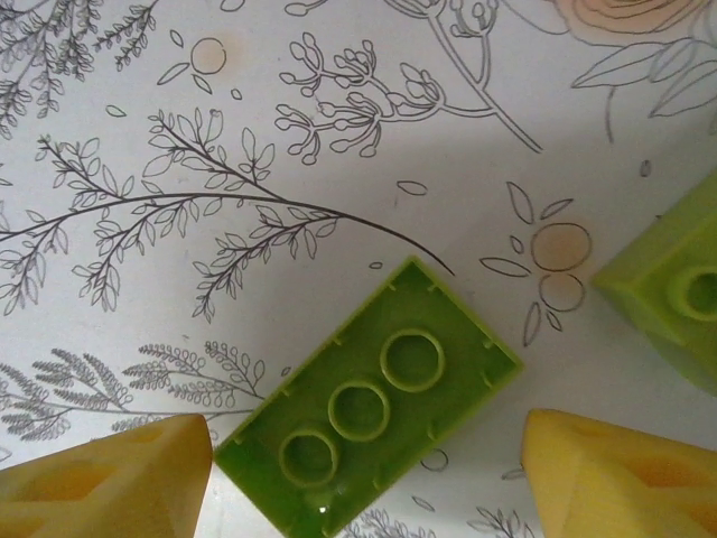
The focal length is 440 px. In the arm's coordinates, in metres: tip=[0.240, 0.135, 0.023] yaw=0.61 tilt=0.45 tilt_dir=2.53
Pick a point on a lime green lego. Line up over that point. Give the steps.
Lime green lego: pixel (370, 398)
Going straight down, the gripper lands at: (367, 435)
Error right in the picture ≈ 0.001 m
Error up in the picture ≈ 0.008 m
Picture right, in the arm's axes = (cos(yaw), sin(yaw)) = (cos(0.61), sin(0.61)) = (0.820, 0.573)
Picture up, in the arm's axes = (-sin(yaw), cos(yaw)) = (-0.573, 0.820)
Move = error right · picture right + error up · picture up = 0.001 · (0.820, 0.573) + 0.008 · (-0.573, 0.820) = (-0.004, 0.007) m
New position = tip + move = (0.240, 0.135) + (-0.004, 0.007) = (0.236, 0.142) m
Length of the move = √((-0.004)² + 0.007²) = 0.008 m
Lined up before the move (within 0.02 m)? 0.008 < 0.02, so yes
